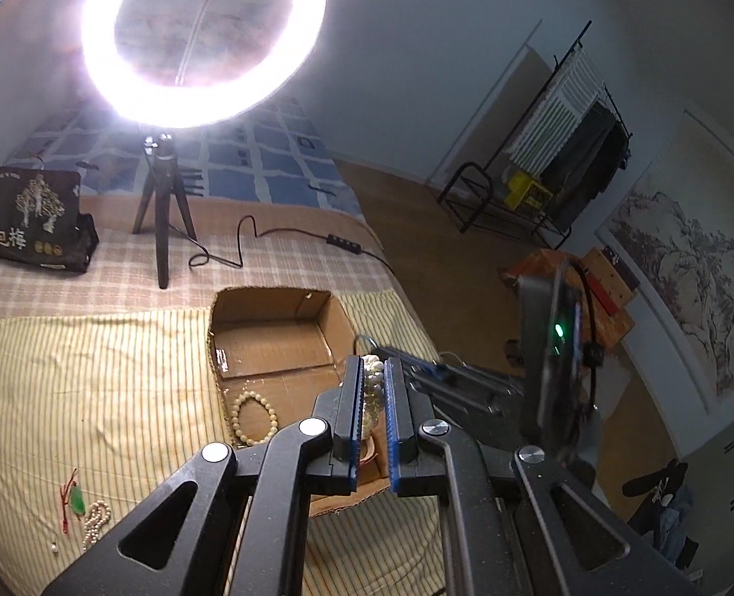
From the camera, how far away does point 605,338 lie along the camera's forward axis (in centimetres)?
124.0

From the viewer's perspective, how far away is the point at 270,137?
866 mm

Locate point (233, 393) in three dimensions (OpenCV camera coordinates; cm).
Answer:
(-15.3, 11.0, 32.4)

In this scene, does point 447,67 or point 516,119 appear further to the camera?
point 516,119

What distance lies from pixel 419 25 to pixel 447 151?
37.51 inches

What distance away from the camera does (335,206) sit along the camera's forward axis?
739mm

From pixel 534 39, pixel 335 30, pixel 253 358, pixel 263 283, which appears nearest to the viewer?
pixel 253 358

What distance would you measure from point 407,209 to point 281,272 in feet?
4.557

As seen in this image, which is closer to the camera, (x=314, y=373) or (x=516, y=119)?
(x=314, y=373)

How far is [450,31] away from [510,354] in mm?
1774

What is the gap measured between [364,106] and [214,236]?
59.03 inches

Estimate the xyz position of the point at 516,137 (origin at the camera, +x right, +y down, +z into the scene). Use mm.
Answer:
(906, -965, 1561)

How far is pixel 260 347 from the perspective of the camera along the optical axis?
1.247 ft

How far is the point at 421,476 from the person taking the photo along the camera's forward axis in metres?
0.066

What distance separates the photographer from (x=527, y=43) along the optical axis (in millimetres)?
1369

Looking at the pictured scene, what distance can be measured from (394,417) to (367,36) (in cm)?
178.3

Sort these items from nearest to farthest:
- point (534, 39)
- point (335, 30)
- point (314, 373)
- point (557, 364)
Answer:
point (557, 364) → point (314, 373) → point (335, 30) → point (534, 39)

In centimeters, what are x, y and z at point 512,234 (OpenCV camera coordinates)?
(121.7, -52.6, 239.7)

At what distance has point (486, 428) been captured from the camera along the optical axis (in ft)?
0.484

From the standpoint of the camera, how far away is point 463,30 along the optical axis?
1.257 m

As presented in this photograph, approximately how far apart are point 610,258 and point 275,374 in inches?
77.73

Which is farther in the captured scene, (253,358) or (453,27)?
(453,27)

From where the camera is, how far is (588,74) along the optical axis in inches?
48.55
